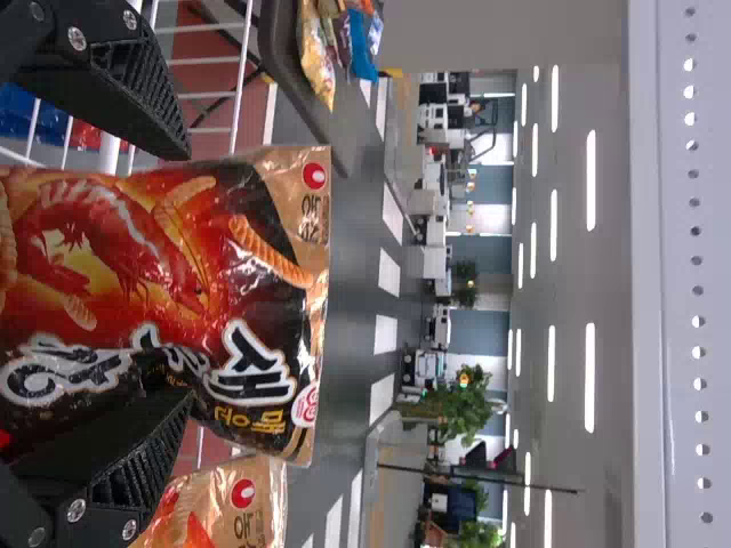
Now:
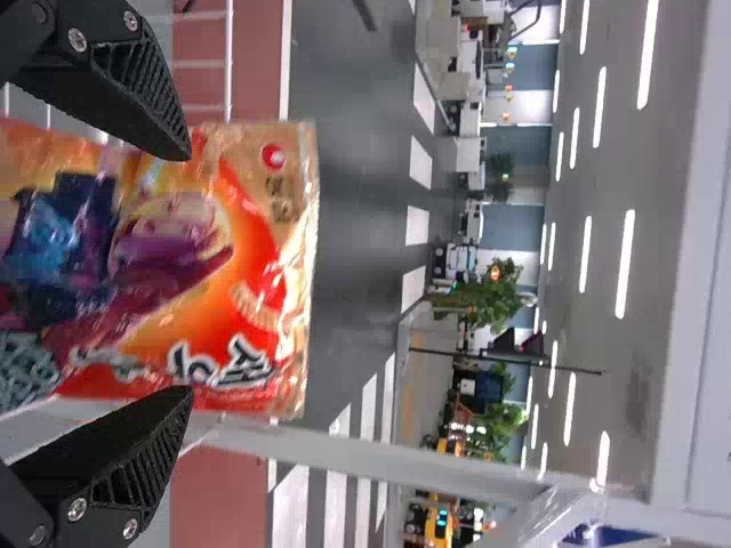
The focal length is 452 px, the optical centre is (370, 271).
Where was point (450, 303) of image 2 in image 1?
[420, 412]
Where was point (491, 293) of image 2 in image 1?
[461, 402]
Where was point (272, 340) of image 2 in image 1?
moved
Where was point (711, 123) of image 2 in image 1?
[649, 491]
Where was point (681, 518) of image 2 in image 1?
out of view
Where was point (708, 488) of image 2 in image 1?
out of view
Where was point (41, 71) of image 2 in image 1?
on the gripper
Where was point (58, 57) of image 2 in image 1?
on the gripper
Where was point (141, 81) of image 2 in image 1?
on the gripper
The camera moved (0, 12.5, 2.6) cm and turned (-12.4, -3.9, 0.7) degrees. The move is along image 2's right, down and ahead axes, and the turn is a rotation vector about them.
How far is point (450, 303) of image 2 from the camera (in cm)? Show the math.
Match in image 1: (420, 412)
Lens distortion: small
Corrected for the turn = (420, 412) rotated by (12.4, 3.9, -0.7) degrees = (450, 310)
Disparity in y = 310 − 303 = 7 px, too small to triangulate
Estimated depth ≈ 686.6 cm
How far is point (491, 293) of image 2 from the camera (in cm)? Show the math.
Match in image 1: (461, 402)
Lens distortion: small
Corrected for the turn = (461, 402) rotated by (12.4, 3.9, -0.7) degrees = (491, 301)
Disparity in y = 301 − 293 = 8 px, too small to triangulate
Estimated depth ≈ 683.1 cm
